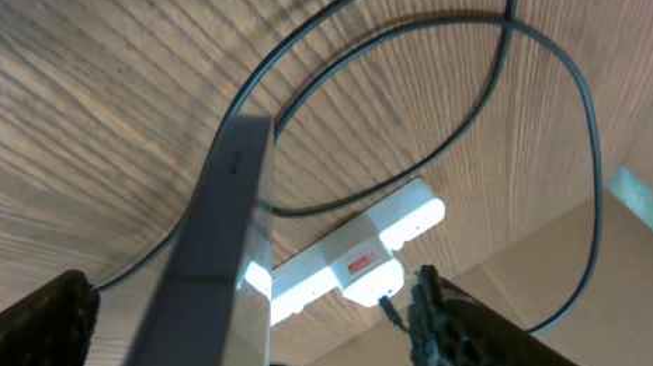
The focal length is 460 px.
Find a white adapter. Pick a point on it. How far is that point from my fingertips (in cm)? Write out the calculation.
Where the fingertips would meet: at (255, 296), depth ≈ 9.5 cm
White adapter: at (350, 261), depth ≈ 35.6 cm
Forward = object depth - fingertip depth = 35.6 - 9.5 = 26.1 cm
Right of the fingertips ≈ 7.2 cm
Down from the fingertips ≈ 6.5 cm
Distance = √(forward² + right² + down²) = √(26.1² + 7.2² + 6.5²) = 27.8 cm
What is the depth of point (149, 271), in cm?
31.4
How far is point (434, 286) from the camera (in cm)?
9.3
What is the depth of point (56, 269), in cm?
27.1
